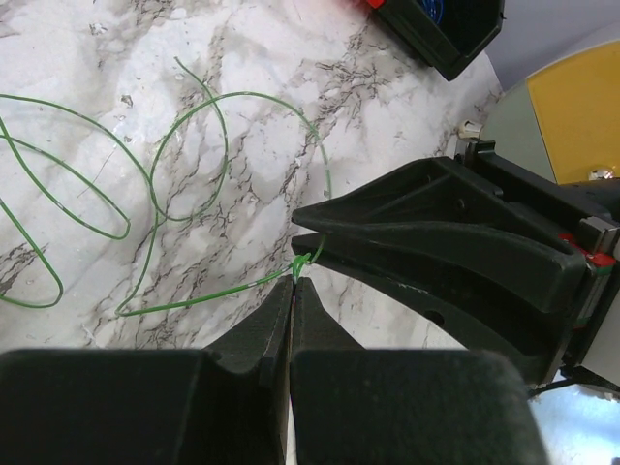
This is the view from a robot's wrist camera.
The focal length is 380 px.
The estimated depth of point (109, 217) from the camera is 9 inches.
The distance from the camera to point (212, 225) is 11 inches.
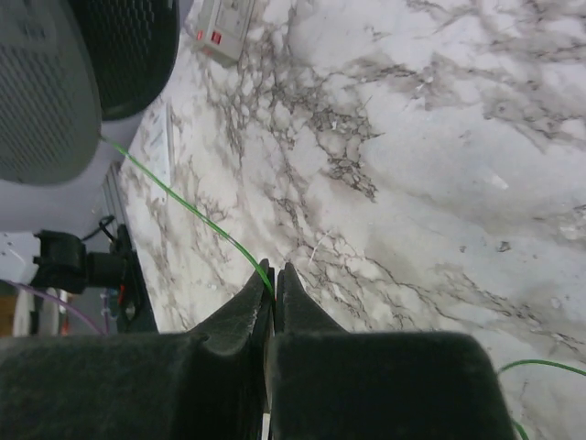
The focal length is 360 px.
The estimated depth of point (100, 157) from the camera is 32 inches.
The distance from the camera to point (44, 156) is 7 inches.
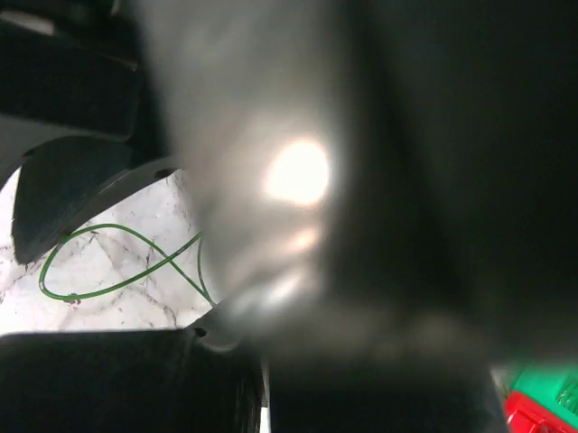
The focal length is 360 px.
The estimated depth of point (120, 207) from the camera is 10 inches.
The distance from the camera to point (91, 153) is 4 inches.
